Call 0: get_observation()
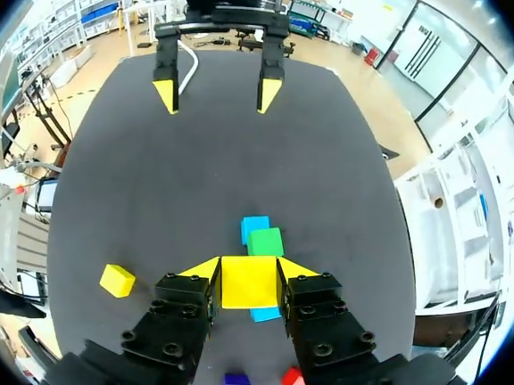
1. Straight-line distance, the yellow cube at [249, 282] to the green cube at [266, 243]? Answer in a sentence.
Measured in 3D, the distance from the yellow cube at [249, 282] to the green cube at [266, 243] is 2.7 inches.
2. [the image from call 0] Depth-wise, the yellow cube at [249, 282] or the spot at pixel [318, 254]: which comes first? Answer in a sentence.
Between the yellow cube at [249, 282] and the spot at pixel [318, 254], the one more in the foreground is the yellow cube at [249, 282].
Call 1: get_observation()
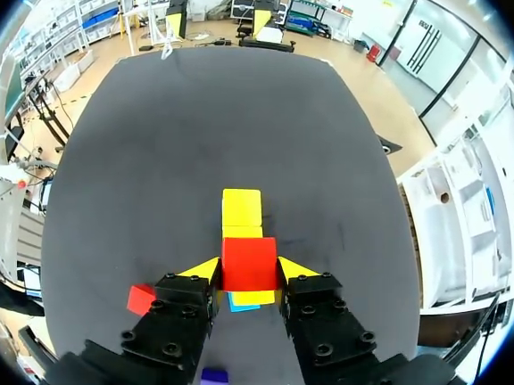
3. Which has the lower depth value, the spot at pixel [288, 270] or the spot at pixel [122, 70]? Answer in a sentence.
Weighing the spot at pixel [288, 270] against the spot at pixel [122, 70] for camera distance, the nearer is the spot at pixel [288, 270].
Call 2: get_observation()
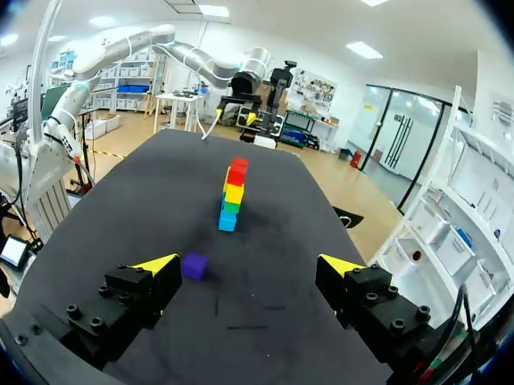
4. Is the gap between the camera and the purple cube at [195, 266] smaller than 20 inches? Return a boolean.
True
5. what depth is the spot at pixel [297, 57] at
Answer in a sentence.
The spot at pixel [297, 57] sits 142.7 inches from the camera.
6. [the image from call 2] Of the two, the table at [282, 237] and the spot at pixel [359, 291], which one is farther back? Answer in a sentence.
Comparing how far the table at [282, 237] and the spot at pixel [359, 291] are from the camera, the farther is the table at [282, 237].
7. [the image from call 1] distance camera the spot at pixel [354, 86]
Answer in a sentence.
The distance between the camera and the spot at pixel [354, 86] comes out to 77.5 inches.
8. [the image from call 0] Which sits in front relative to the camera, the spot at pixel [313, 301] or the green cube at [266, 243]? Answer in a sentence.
In the depth comparison of the spot at pixel [313, 301] and the green cube at [266, 243], the closer one is the spot at pixel [313, 301].
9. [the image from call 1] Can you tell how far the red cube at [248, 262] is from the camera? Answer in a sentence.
The estimated depth of the red cube at [248, 262] from the camera is 4.3 inches.
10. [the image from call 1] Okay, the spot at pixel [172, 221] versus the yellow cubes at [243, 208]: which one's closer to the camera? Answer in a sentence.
Of the spot at pixel [172, 221] and the yellow cubes at [243, 208], the camera is closer to the yellow cubes at [243, 208].
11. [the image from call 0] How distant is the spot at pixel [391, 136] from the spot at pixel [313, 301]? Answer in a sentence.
The distance separating the spot at pixel [313, 301] and the spot at pixel [391, 136] is roughly 95.4 inches.
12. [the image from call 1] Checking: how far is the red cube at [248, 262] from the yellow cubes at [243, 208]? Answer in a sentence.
Measured point to point, the red cube at [248, 262] and the yellow cubes at [243, 208] are 1.9 inches apart.
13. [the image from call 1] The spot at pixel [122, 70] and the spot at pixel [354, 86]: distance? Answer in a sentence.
A string stretched from the spot at pixel [122, 70] to the spot at pixel [354, 86] would measure 100.4 inches.
